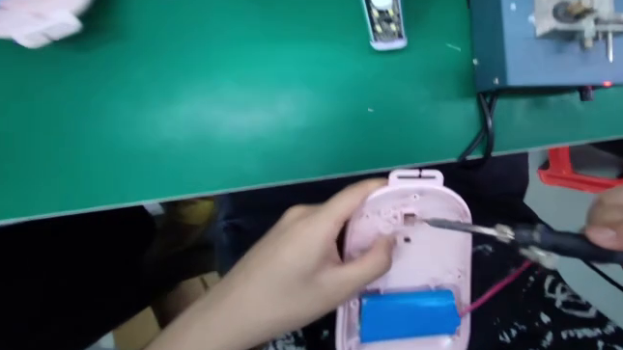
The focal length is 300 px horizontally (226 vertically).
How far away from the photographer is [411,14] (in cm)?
21.4

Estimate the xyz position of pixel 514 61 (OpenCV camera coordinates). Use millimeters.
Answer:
(132, -97, 161)

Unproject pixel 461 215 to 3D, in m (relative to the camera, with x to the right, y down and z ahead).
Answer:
(0.112, 0.045, 0.229)

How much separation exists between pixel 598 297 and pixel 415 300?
0.576 ft

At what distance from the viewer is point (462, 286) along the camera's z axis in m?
0.25

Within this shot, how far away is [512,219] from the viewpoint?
0.42m

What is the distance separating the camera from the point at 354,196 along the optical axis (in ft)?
0.74

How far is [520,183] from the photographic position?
0.39 meters

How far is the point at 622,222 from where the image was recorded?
0.452ft

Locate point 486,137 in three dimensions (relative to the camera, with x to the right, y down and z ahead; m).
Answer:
(0.151, -0.038, 0.241)

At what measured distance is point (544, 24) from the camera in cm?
14.6

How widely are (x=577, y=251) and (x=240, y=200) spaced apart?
1.256 feet

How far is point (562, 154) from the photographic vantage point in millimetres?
800

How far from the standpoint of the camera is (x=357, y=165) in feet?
0.91
